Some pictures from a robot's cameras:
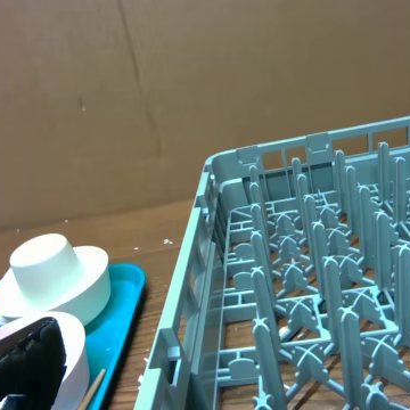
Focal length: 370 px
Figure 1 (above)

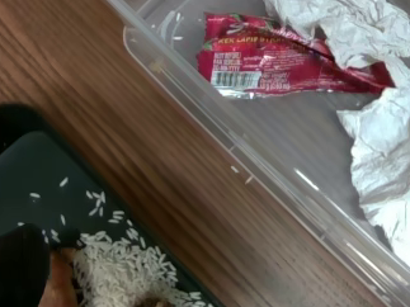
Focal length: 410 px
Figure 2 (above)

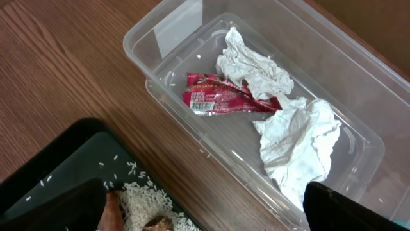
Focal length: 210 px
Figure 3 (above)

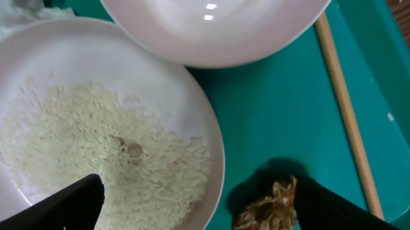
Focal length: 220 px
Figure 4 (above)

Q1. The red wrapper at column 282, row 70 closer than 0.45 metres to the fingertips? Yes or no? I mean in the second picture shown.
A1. yes

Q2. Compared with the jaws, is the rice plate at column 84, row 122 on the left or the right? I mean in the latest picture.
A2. left

